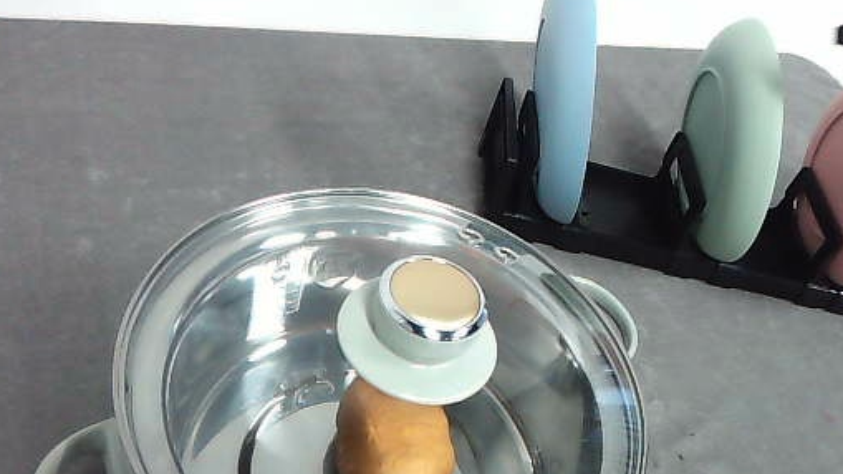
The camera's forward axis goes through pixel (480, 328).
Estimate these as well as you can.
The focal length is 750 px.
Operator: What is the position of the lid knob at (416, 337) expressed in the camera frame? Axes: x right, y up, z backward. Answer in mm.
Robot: [-25, -3, -298]
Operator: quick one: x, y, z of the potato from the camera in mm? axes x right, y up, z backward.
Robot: [-42, -55, -366]
